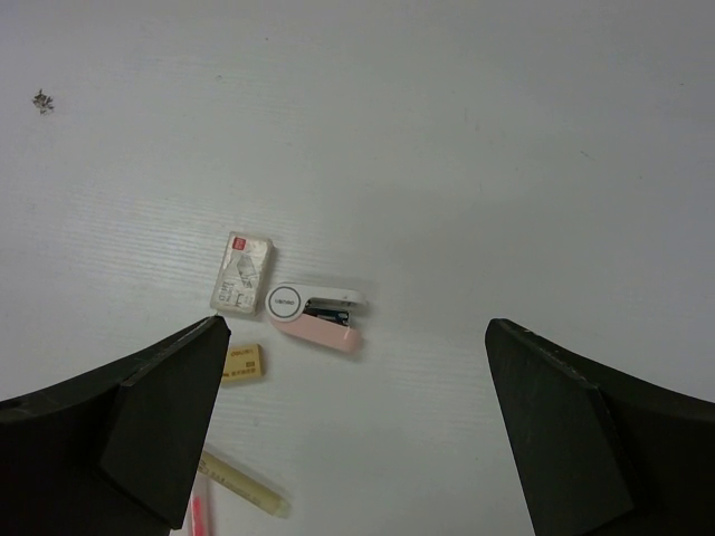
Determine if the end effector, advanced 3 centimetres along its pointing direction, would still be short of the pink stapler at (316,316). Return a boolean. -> True
